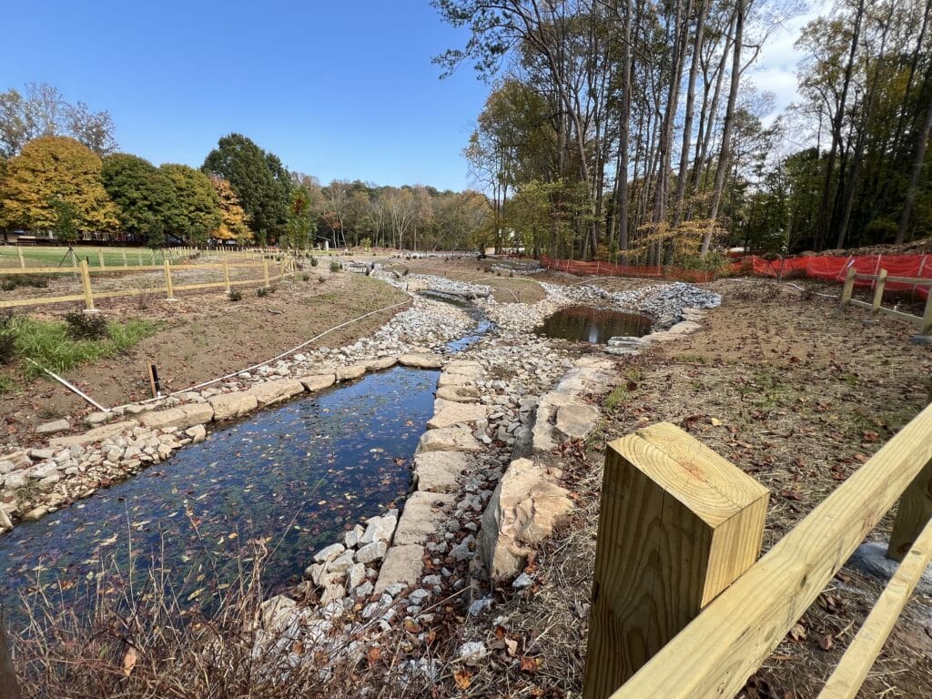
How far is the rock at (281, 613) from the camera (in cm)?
289.3
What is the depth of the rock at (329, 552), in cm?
371.3
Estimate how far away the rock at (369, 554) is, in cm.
363.7
